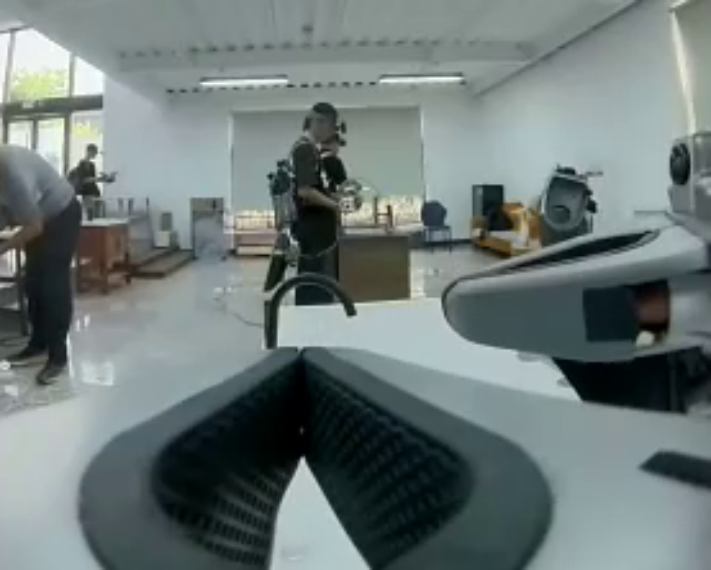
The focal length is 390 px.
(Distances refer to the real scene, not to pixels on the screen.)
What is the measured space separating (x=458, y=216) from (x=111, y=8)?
5120mm

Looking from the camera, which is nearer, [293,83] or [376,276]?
[376,276]

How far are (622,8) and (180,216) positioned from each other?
5.861 meters

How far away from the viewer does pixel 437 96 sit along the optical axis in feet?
16.589

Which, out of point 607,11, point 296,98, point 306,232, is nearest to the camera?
point 306,232

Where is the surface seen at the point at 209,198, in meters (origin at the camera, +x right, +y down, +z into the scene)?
(-1.958, -1.094, 4.874)

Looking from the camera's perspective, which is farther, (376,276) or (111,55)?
(111,55)

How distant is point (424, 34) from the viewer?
12.871ft

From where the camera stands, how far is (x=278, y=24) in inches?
132.02

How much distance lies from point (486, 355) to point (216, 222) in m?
4.574

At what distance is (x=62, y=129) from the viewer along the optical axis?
4.048m

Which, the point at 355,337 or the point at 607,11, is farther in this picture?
the point at 607,11

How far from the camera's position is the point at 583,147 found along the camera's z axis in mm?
4075

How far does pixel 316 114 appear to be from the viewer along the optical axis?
229.7 centimetres

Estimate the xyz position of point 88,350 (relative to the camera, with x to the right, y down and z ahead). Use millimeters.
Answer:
(-1758, 543, 2341)

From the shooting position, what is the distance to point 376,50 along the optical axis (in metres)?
4.106

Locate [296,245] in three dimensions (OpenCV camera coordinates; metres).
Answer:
(-0.359, -0.236, 2.372)

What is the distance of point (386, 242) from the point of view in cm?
250.2

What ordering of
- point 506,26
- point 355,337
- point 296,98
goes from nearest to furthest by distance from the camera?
1. point 355,337
2. point 506,26
3. point 296,98

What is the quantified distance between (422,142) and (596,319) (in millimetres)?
5516

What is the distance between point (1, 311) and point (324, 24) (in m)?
4.082

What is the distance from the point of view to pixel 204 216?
4.954m

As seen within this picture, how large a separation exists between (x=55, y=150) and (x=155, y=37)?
2321mm
